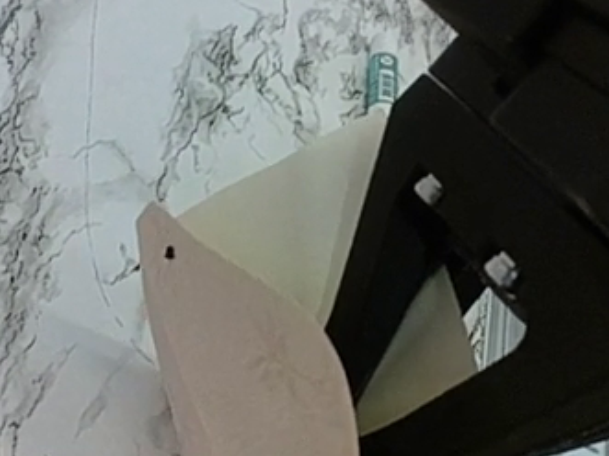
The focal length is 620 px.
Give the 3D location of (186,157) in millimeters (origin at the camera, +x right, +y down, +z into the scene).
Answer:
(-57, -34, 295)

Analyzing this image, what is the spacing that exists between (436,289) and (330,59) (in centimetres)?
30.0

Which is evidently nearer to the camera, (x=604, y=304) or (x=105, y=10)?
(x=604, y=304)

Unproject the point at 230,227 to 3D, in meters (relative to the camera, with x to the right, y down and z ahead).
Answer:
(-0.016, 0.000, 0.132)

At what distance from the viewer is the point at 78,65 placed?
0.283 metres

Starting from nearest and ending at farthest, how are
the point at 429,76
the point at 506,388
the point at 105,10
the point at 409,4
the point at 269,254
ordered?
the point at 506,388 < the point at 429,76 < the point at 269,254 < the point at 105,10 < the point at 409,4

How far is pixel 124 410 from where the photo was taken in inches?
8.89

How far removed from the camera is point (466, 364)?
112 mm

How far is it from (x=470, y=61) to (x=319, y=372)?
0.058 meters

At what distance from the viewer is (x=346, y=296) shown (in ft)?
0.367

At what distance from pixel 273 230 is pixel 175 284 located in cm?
2.6

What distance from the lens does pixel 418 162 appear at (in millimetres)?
101

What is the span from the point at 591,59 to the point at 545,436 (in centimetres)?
5.3

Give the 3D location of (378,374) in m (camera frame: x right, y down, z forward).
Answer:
(0.014, 0.028, 0.116)

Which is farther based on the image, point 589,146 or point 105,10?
point 105,10

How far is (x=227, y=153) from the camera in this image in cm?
31.1

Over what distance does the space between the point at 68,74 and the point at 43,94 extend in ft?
0.061

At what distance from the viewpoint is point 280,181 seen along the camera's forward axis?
13.4cm

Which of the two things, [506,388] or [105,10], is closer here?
[506,388]

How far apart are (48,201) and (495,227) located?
21.0 cm

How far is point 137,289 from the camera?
0.826ft

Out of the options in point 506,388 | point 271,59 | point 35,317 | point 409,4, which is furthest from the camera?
point 409,4

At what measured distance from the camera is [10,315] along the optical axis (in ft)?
0.713
